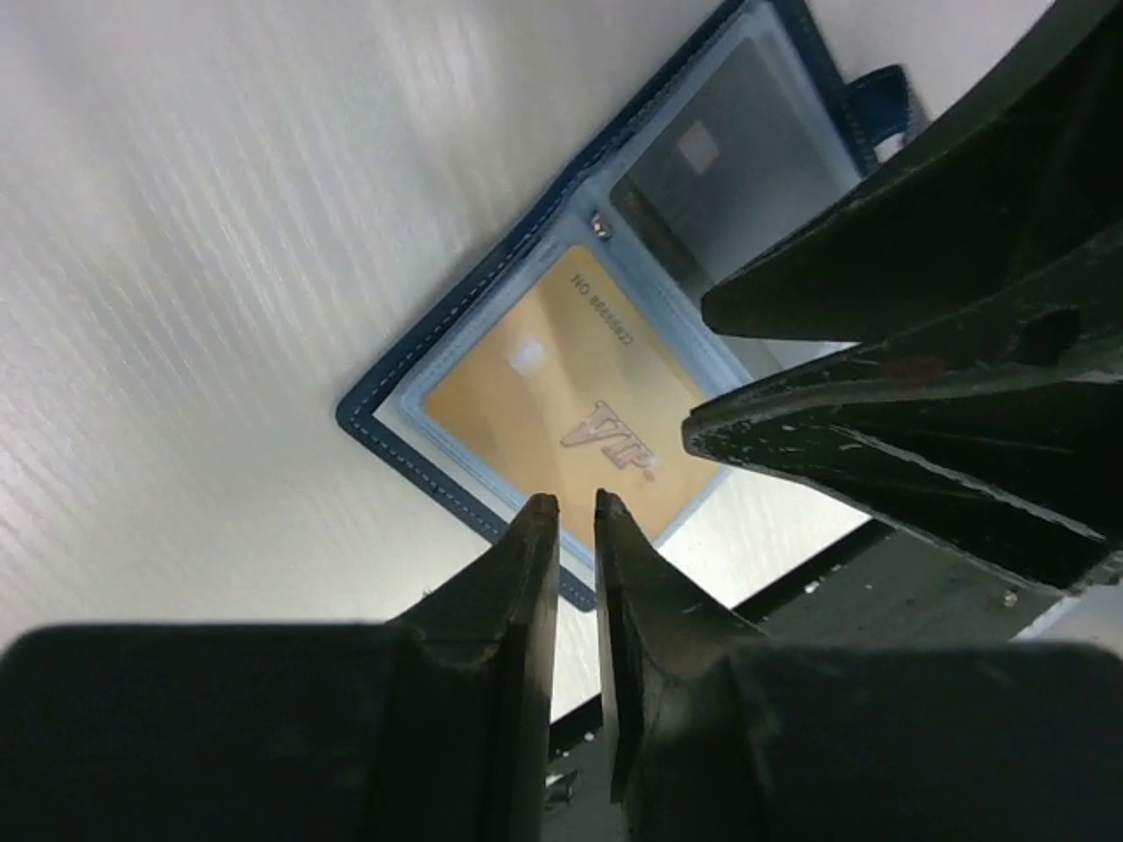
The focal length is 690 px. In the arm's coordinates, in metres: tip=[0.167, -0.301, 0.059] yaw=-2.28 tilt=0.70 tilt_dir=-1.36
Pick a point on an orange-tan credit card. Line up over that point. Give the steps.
Orange-tan credit card: at (571, 399)
Spot straight below the gripper: (517, 459)
Error right in the picture ≈ 0.015 m
Error up in the picture ≈ 0.015 m
Picture right, in the arm's axes = (cos(yaw), sin(yaw)) = (cos(-2.28), sin(-2.28)) = (-0.651, -0.759)
Picture up, in the arm's axes = (-sin(yaw), cos(yaw)) = (0.759, -0.651)
Move = error right × picture right + error up × picture up = 0.015 × (-0.651, -0.759) + 0.015 × (0.759, -0.651) = (0.002, -0.021) m
New position = tip + move = (0.167, -0.301) + (0.002, -0.021) = (0.169, -0.322) m
Distance to move = √(0.002² + (-0.021)²) = 0.021 m
Lined up already (within 0.02 m)? 0.021 ≥ 0.02, so no
